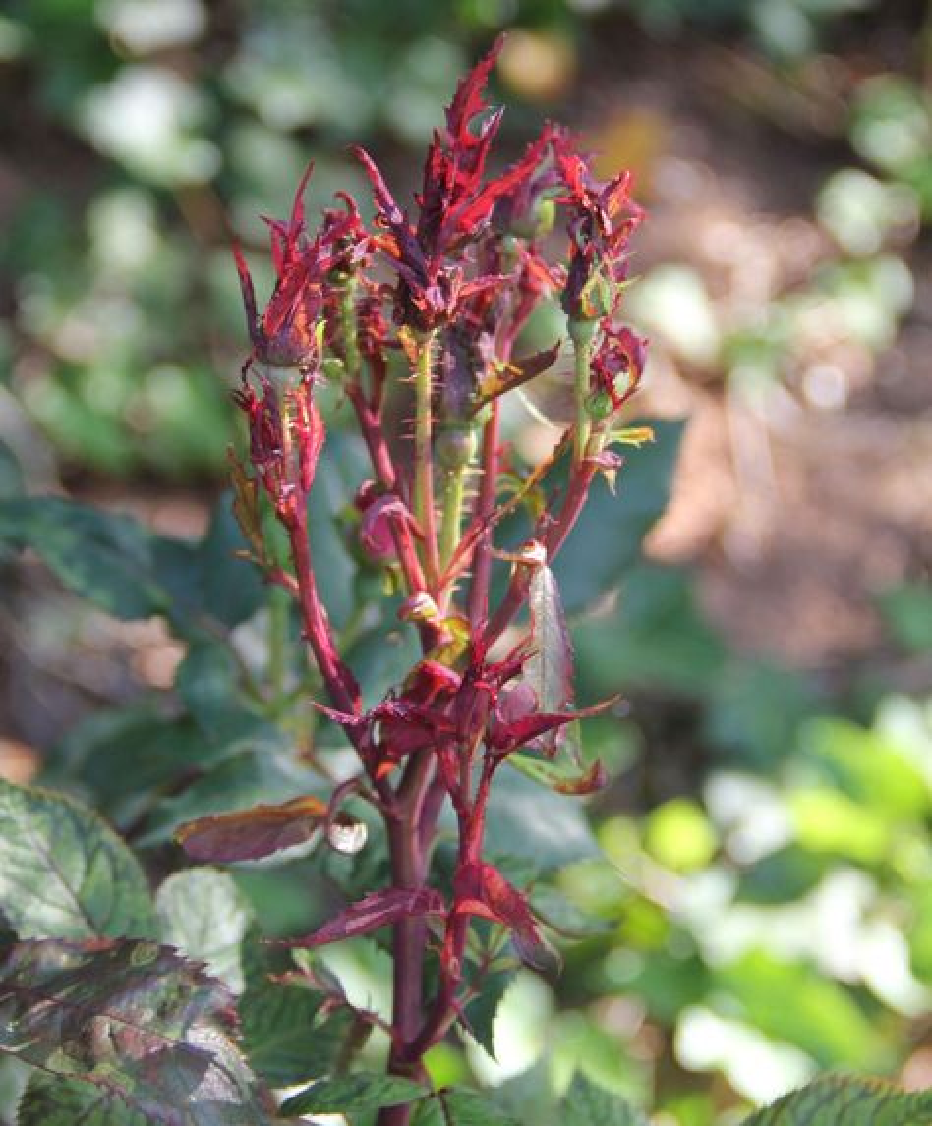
> Please tell me whether the thorny stem at x=425, y=460 or point x=83, y=566 is farther from the camera.
I'd go with point x=83, y=566.
> farther from camera: point x=52, y=517 or the green leaflet at x=354, y=1095?
Point x=52, y=517, by depth.
> Determine the distance from the reddish leaf cluster at x=404, y=515 to the red bract at x=449, y=207.
I'd say 5.6 cm.
> Please estimate how far the thorny stem at x=425, y=460 lies from the green leaflet at x=354, y=1095.
My estimate is 11.0 cm.
> Where along the depth axis is point x=354, y=315, counting from the camera?
The depth is 40.2 cm.
> Is point x=79, y=527 at a shallower depth than the red bract at x=449, y=207?
no
> In three-dimensional space, how far apart are point x=83, y=566 and point x=354, y=315?
About 17.2 cm, straight-line.
